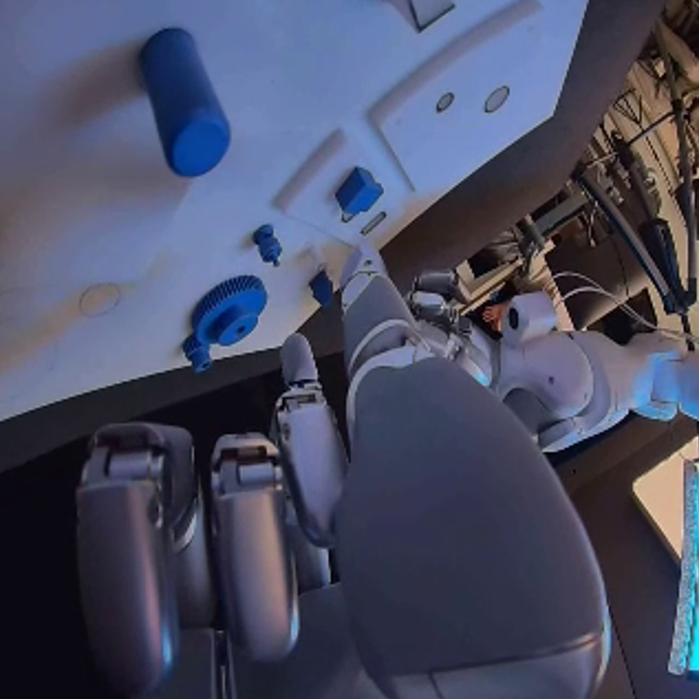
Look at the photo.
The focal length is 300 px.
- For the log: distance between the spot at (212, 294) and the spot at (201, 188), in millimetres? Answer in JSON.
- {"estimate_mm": 80}
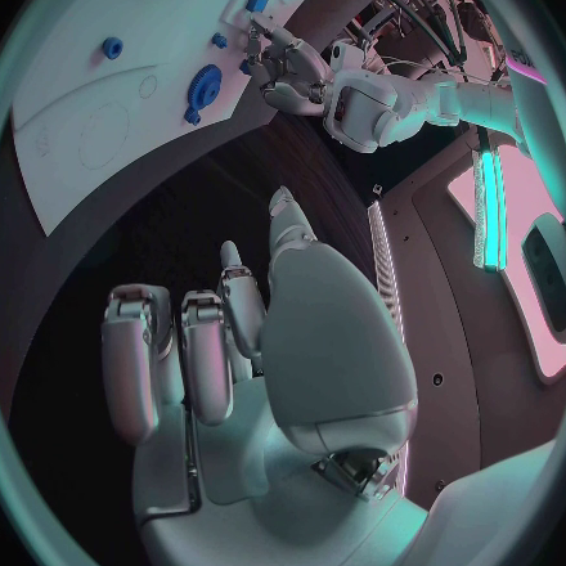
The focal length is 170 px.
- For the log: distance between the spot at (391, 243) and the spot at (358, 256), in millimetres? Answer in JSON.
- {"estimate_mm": 844}
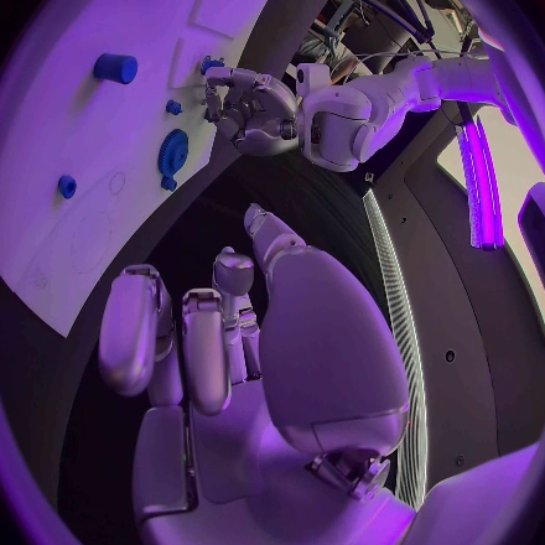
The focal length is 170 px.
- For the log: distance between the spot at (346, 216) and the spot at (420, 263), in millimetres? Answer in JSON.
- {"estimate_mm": 889}
